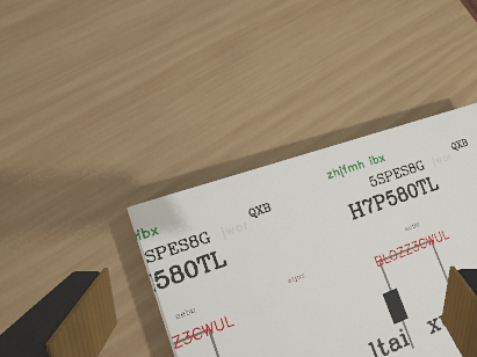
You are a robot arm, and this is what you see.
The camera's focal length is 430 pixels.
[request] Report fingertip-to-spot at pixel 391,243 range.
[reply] Distance is 88 mm.
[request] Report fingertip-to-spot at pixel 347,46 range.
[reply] Distance is 146 mm.
